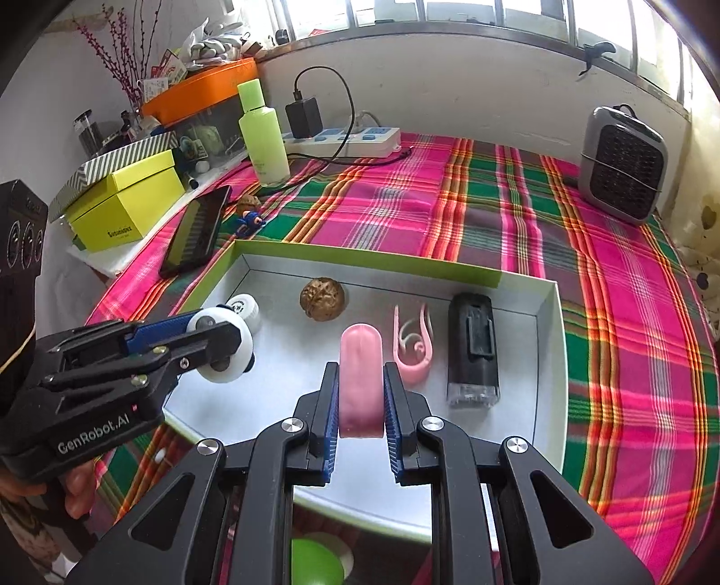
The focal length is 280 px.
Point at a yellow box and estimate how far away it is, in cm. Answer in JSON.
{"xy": [128, 206], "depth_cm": 30.7}
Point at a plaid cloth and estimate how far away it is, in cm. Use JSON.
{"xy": [386, 212], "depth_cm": 26.0}
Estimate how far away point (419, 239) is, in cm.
22.7
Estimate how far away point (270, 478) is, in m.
0.056
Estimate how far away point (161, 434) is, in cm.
14.8
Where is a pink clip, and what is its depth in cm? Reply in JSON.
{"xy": [416, 372], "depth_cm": 14.1}
